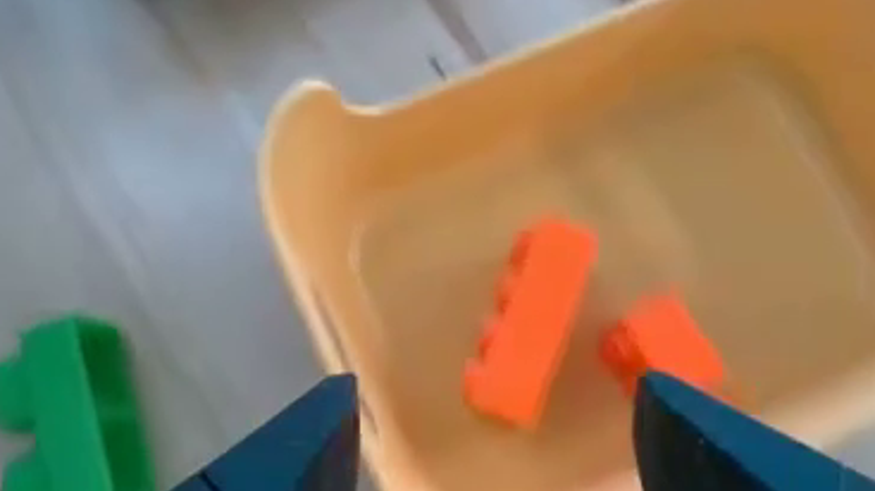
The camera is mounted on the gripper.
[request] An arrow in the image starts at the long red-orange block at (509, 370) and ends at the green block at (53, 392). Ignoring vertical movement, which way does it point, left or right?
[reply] Left
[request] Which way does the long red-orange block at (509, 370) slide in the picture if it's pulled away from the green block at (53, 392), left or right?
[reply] Right
